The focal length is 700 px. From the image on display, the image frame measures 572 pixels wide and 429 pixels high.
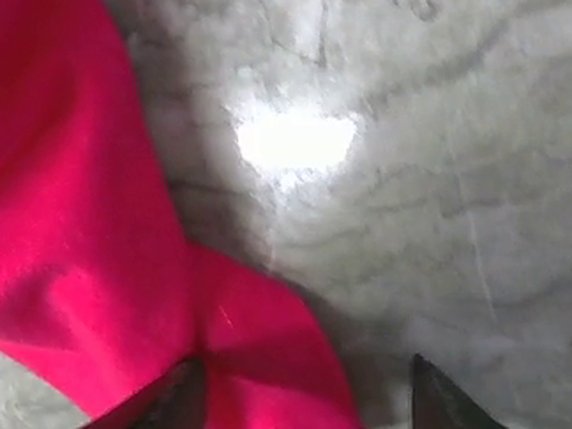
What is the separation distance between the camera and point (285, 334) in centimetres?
14.5

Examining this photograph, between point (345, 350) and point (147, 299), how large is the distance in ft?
0.147

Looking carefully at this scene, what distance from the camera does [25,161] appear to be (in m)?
0.122

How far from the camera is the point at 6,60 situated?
117 millimetres

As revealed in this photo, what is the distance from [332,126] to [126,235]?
0.143 feet

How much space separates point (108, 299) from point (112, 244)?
0.010m

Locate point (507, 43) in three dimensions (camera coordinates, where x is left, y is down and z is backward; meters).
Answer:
(-0.036, -0.028, -0.115)

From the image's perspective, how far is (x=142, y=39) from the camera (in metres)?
0.141

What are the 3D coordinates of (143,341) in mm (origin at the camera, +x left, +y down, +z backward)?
(28, 25, -137)

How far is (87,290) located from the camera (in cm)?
12.9

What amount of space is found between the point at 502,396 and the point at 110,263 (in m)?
0.083

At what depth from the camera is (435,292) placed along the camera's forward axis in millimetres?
137

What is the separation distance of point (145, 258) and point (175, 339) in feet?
0.060

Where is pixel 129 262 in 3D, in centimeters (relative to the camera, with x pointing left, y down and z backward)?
(2.9, 0.9, -13.2)

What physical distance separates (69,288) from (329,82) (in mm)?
61

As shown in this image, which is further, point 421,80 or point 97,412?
point 97,412

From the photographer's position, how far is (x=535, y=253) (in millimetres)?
125

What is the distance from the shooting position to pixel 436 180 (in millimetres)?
128

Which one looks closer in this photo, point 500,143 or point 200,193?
point 500,143

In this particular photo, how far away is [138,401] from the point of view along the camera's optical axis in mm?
117
